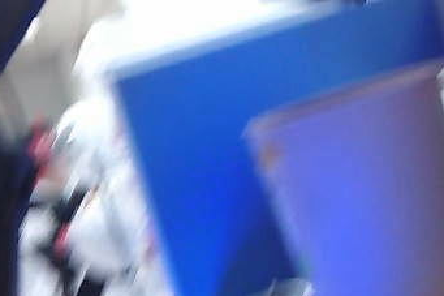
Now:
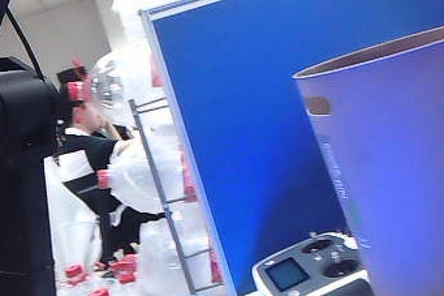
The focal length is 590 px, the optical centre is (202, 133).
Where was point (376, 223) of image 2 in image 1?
[327, 271]
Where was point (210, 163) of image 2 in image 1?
[169, 217]
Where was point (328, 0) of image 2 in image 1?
[280, 56]
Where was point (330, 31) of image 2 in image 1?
[283, 86]
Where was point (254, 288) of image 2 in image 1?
out of view
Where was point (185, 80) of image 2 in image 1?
[143, 134]
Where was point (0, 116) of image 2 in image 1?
moved
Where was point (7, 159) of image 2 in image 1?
moved
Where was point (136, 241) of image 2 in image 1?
out of view
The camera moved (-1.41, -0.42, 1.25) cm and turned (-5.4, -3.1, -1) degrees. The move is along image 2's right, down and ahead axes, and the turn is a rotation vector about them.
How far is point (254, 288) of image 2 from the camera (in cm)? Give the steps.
Same point in image 1: out of view, so can't triangulate
Estimated depth ~ 89.7 cm
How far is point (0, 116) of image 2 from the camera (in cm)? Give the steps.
Same point in image 1: it moved, so can't triangulate
Estimated depth ~ 42.5 cm
